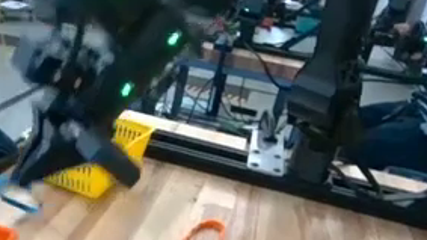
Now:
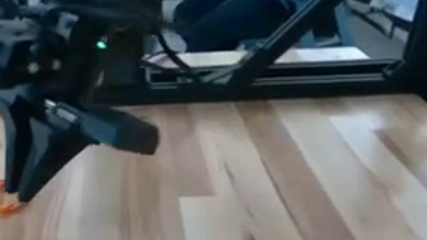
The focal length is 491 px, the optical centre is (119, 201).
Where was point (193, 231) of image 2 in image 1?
out of view
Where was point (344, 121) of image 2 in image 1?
out of view
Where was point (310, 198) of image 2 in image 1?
out of view
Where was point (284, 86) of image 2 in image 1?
out of view
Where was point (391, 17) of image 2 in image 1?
out of view
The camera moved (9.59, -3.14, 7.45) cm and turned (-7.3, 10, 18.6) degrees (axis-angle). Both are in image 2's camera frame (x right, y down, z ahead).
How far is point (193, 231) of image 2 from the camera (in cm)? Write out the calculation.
Same point in image 1: out of view, so can't triangulate
Estimated depth ≈ 40.0 cm
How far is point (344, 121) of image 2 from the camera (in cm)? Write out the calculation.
Same point in image 1: out of view, so can't triangulate
Estimated depth ≈ 54.4 cm
